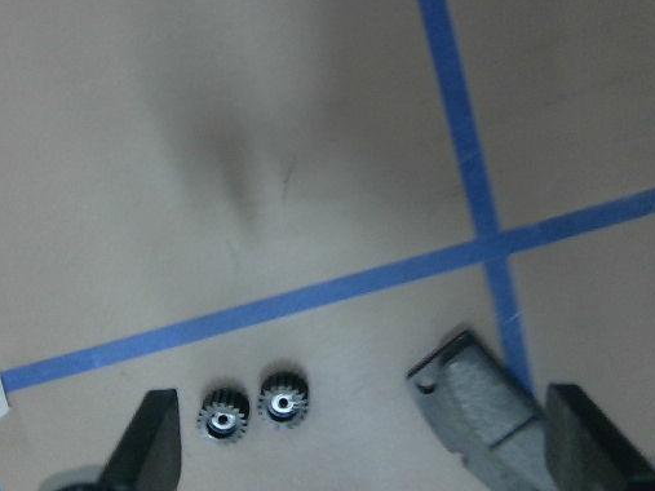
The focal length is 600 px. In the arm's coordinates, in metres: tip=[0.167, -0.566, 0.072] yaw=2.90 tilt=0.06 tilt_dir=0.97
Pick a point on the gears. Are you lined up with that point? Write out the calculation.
Gears: pixel (284, 398)
Going straight down, the gripper lands at: (348, 287)
Offset right in the picture ~ -0.027 m
Offset up in the picture ~ -0.048 m
Picture right, in the arm's axes = (cos(yaw), sin(yaw)) = (cos(2.90), sin(2.90)) = (-0.971, 0.239)
Picture up, in the arm's axes = (-sin(yaw), cos(yaw)) = (-0.239, -0.971)
Move = offset right * picture right + offset up * picture up = -0.027 * (-0.971, 0.239) + (-0.048) * (-0.239, -0.971) = (0.038, 0.040) m
Goal = tip + move = (0.167, -0.566) + (0.038, 0.040) = (0.205, -0.526) m
Distance to move = sqrt(0.038**2 + 0.040**2) = 0.055 m
Lined up (within 0.02 m)? 0.055 >= 0.02, so no
